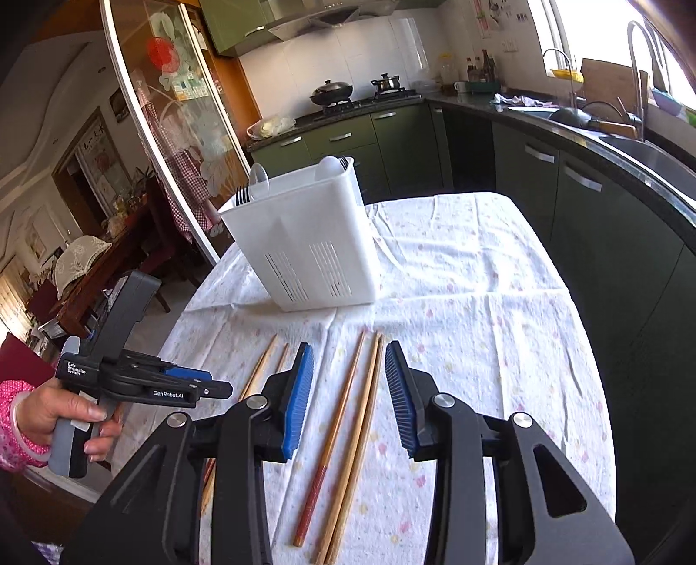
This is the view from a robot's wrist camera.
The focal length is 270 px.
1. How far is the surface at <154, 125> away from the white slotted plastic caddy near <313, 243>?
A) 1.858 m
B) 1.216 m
B
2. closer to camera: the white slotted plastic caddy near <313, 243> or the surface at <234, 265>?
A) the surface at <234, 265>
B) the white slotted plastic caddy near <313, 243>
B
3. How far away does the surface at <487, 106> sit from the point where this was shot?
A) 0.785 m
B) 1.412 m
A
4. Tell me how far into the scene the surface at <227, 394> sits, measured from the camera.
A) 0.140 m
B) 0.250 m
B
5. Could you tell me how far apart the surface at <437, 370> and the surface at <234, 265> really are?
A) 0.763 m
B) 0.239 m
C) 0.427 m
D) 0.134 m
C
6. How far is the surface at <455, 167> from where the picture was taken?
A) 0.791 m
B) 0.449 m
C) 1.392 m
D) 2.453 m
C
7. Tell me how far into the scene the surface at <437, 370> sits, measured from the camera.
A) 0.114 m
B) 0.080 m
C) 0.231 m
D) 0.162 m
C
